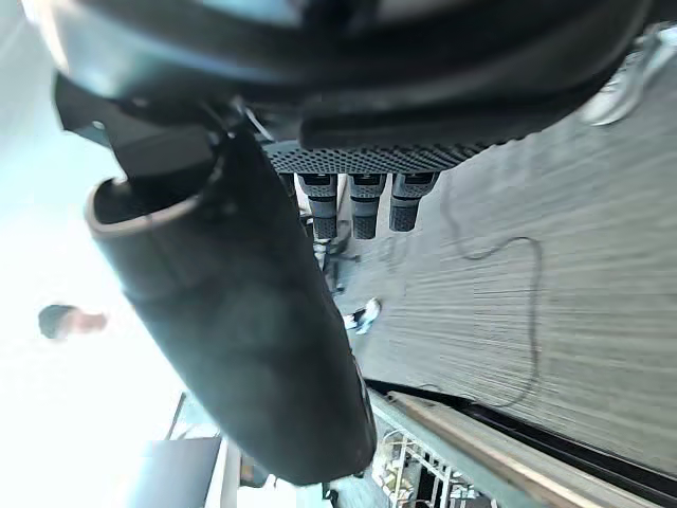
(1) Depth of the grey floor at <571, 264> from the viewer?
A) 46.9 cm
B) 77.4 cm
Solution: B
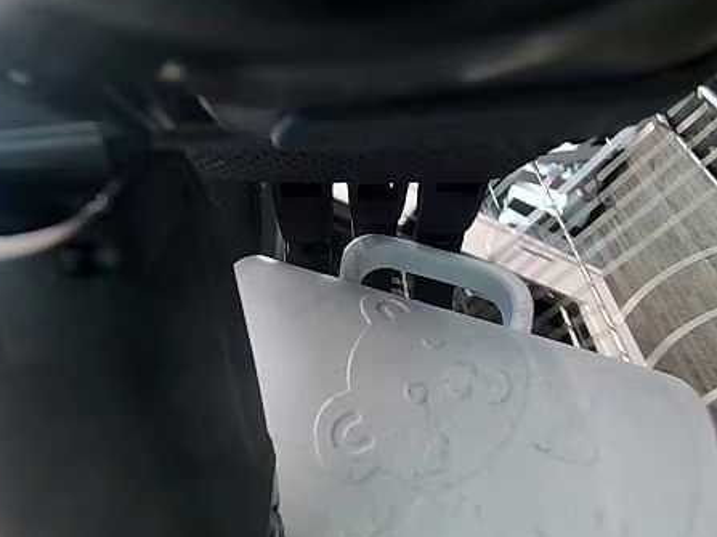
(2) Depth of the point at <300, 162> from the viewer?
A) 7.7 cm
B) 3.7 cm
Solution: A
